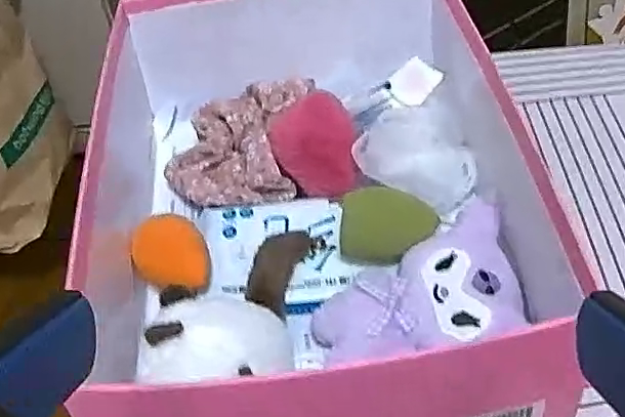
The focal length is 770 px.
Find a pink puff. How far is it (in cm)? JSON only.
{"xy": [316, 144], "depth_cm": 42.2}
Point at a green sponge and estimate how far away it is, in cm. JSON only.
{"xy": [387, 221], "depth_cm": 38.0}
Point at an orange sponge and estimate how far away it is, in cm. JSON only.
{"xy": [172, 252], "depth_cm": 38.1}
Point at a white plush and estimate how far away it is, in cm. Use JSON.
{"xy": [218, 339], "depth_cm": 30.5}
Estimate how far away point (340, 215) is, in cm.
42.1
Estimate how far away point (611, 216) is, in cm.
42.5
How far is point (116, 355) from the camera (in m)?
0.318
